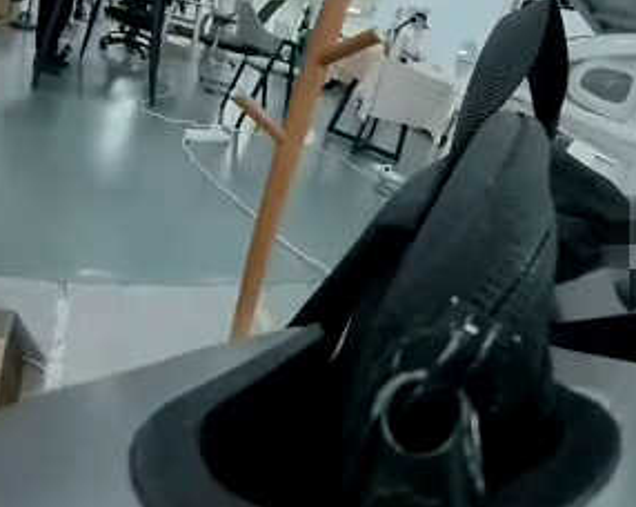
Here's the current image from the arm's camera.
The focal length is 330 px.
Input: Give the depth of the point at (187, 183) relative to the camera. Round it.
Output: 127 centimetres
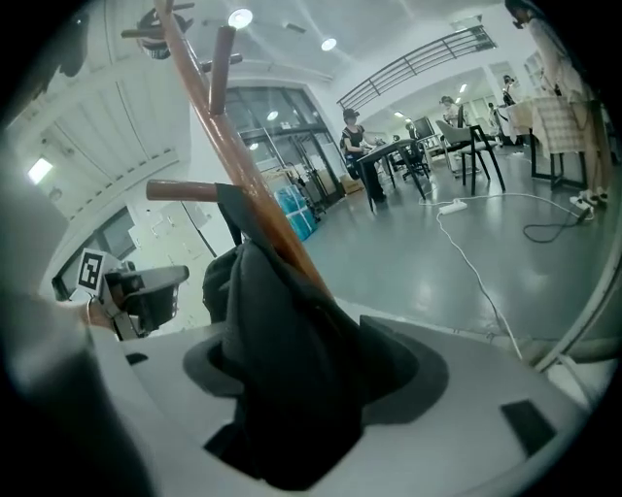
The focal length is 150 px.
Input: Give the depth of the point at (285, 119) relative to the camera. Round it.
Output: 354 centimetres
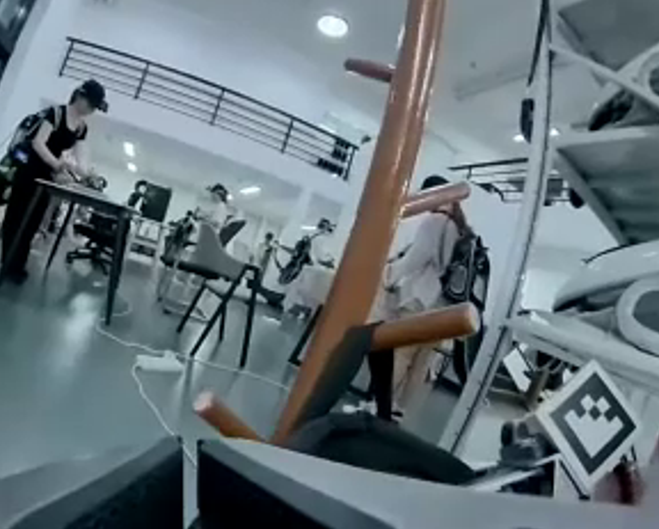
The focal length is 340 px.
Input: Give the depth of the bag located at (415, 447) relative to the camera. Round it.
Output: 22 centimetres
